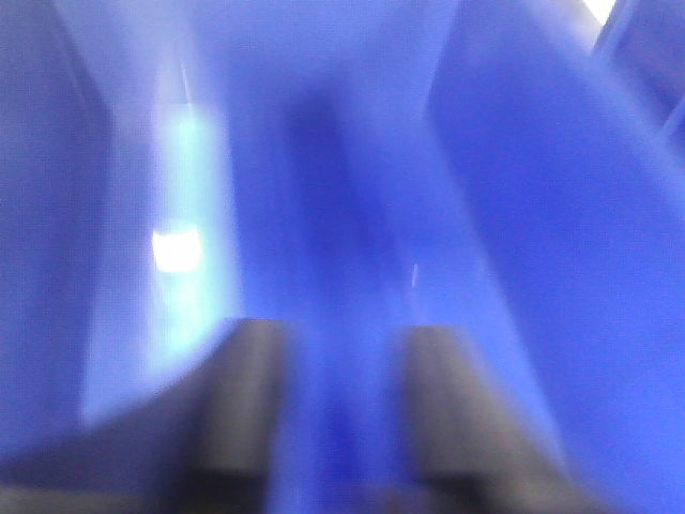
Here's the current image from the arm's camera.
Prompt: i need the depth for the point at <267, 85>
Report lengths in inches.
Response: The camera is 17.5 in from the point at <267, 85>.

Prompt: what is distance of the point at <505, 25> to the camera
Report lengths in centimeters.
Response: Looks like 36.2 cm.

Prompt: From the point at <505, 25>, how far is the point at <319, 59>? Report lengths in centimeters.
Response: Somewhere around 14.7 cm.

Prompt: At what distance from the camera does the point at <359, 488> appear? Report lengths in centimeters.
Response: Around 30.9 cm.

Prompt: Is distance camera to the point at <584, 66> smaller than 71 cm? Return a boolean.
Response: True

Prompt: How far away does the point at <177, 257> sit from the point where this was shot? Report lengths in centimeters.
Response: About 39.4 cm.

